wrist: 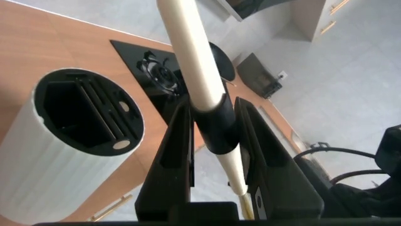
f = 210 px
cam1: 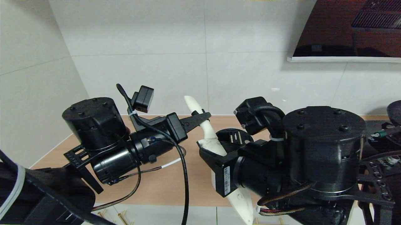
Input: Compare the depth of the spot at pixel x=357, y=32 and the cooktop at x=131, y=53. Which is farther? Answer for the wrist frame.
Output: spot at pixel x=357, y=32
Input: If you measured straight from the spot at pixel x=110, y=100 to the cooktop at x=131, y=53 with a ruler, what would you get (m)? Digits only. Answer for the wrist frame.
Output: 0.61
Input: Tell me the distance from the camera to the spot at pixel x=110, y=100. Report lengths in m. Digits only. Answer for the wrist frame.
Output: 0.28
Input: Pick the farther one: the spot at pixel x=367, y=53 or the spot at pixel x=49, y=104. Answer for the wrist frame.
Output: spot at pixel x=367, y=53
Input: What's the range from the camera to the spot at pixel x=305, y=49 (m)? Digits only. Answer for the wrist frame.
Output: 1.79
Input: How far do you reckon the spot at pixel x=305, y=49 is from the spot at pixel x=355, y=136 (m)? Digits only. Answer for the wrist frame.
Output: 0.88
